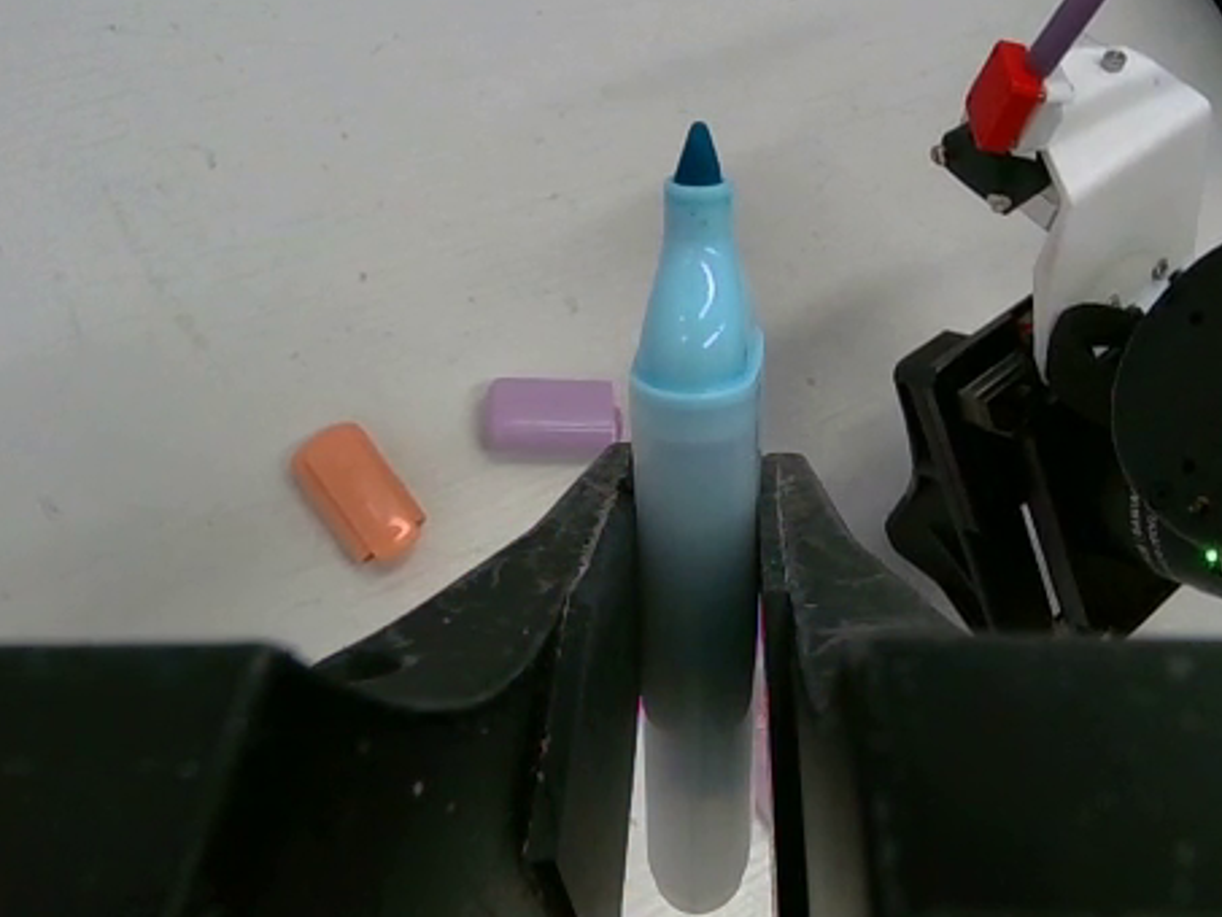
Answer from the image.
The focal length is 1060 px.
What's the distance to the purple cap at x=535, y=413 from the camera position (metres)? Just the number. 0.336
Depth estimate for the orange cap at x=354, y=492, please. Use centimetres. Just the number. 31.3
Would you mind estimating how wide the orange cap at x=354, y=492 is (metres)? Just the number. 0.024
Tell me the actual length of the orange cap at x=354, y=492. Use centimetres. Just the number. 4.6
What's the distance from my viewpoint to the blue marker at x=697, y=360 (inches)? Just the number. 4.3
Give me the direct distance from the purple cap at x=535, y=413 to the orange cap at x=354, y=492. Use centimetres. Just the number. 5.9
